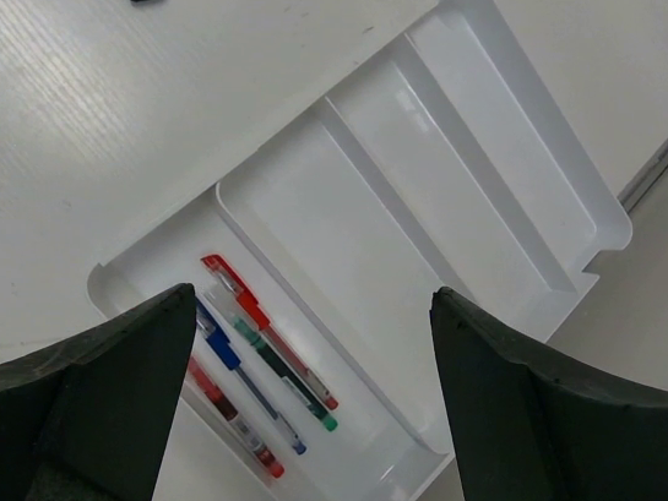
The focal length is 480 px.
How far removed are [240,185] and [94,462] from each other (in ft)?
0.858

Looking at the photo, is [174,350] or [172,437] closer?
[174,350]

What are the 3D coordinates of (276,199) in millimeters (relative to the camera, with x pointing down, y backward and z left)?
(-37, -345, 41)

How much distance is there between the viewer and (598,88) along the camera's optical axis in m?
0.447

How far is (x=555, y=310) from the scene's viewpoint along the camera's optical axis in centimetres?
40.9

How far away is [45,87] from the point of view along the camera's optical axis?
29.6 cm

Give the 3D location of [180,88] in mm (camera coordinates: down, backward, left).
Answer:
(-111, -323, 105)

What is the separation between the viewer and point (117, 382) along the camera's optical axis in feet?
0.319

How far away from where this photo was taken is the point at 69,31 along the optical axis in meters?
0.299

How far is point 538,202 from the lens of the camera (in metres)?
0.425

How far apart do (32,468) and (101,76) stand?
29.7cm

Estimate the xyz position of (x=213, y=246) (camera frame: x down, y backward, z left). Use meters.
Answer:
(-0.003, -0.333, 0.083)

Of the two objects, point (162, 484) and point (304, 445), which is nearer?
point (162, 484)

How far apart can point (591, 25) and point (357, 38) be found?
0.240 m

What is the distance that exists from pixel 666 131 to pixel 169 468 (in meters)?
0.543

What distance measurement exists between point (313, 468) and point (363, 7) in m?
0.353

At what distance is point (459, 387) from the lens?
119mm

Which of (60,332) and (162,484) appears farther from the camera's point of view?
(162,484)

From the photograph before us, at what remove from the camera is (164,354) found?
0.405 feet

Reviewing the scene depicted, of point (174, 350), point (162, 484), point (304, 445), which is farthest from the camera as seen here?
point (304, 445)

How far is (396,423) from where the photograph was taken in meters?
0.387

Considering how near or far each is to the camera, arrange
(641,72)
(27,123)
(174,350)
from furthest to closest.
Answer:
(641,72) → (27,123) → (174,350)

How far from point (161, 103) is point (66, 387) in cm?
28.0
